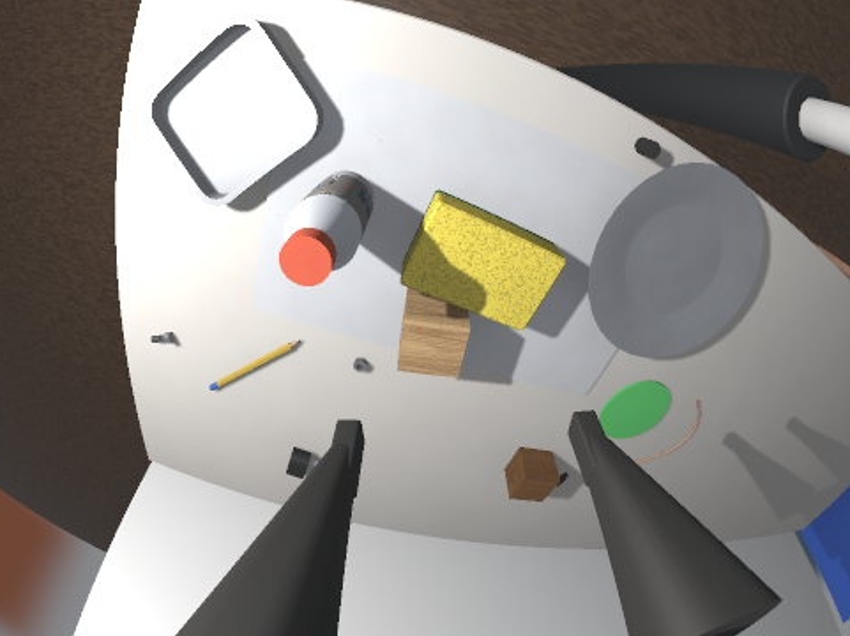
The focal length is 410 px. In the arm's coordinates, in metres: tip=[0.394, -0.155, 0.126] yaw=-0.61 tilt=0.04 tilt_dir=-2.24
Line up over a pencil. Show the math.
Pencil: at (253, 364)
Going straight down, the gripper lands at: (444, 216)
Gap right in the picture ≈ -0.197 m
Gap up in the picture ≈ -0.160 m
Picture right, in the arm's axes = (cos(yaw), sin(yaw)) = (cos(-0.61), sin(-0.61)) = (0.820, -0.573)
Picture up, in the arm's axes = (-sin(yaw), cos(yaw)) = (0.573, 0.820)
Move = gap right × picture right + gap up × picture up = -0.197 × (0.820, -0.573) + (-0.160) × (0.573, 0.820) = (-0.253, -0.018) m
Target = tip + move = (0.394, -0.155) + (-0.253, -0.018) = (0.141, -0.173) m
Distance to move = √((-0.253)² + (-0.018)²) = 0.254 m
Lined up to begin with (within 0.02 m)? 0.254 ≥ 0.02, so no
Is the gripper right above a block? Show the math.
Block: at (432, 336)
Going straight down, the gripper lands at: (444, 216)
Gap right in the picture ≈ -0.011 m
Gap up in the picture ≈ -0.094 m
Picture right, in the arm's axes = (cos(yaw), sin(yaw)) = (cos(-0.61), sin(-0.61)) = (0.820, -0.573)
Picture up, in the arm's axes = (-sin(yaw), cos(yaw)) = (0.573, 0.820)
Move = gap right × picture right + gap up × picture up = -0.011 × (0.820, -0.573) + (-0.094) × (0.573, 0.820) = (-0.063, -0.071) m
Target = tip + move = (0.394, -0.155) + (-0.063, -0.071) = (0.331, -0.226) m
Distance to move = √((-0.063)² + (-0.071)²) = 0.095 m
Lined up (within 0.02 m)? 0.095 ≥ 0.02, so no
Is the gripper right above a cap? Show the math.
Cap: at (647, 147)
Going straight down, the gripper lands at: (444, 216)
Gap right in the picture ≈ 0.163 m
Gap up in the picture ≈ 0.054 m
Picture right, in the arm's axes = (cos(yaw), sin(yaw)) = (cos(-0.61), sin(-0.61)) = (0.820, -0.573)
Picture up, in the arm's axes = (-sin(yaw), cos(yaw)) = (0.573, 0.820)
Move = gap right × picture right + gap up × picture up = 0.163 × (0.820, -0.573) + 0.054 × (0.573, 0.820) = (0.165, -0.049) m
Target = tip + move = (0.394, -0.155) + (0.165, -0.049) = (0.559, -0.204) m
Distance to move = √(0.165² + (-0.049)²) = 0.172 m
Lined up (within 0.02 m)? 0.172 ≥ 0.02, so no
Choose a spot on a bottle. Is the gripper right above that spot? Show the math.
Bottle: at (326, 228)
Going straight down, the gripper lands at: (444, 216)
Gap right in the picture ≈ -0.069 m
Gap up in the picture ≈ 0.017 m (measured in the arm's xy plane; from this camera angle, the point appears below the landing spot)
Picture right, in the arm's axes = (cos(yaw), sin(yaw)) = (cos(-0.61), sin(-0.61)) = (0.820, -0.573)
Picture up, in the arm's axes = (-sin(yaw), cos(yaw)) = (0.573, 0.820)
Move = gap right × picture right + gap up × picture up = -0.069 × (0.820, -0.573) + 0.017 × (0.573, 0.820) = (-0.047, 0.053) m
Target = tip + move = (0.394, -0.155) + (-0.047, 0.053) = (0.347, -0.102) m
Distance to move = √((-0.047)² + 0.053²) = 0.071 m
Lined up (within 0.02 m)? 0.071 ≥ 0.02, so no
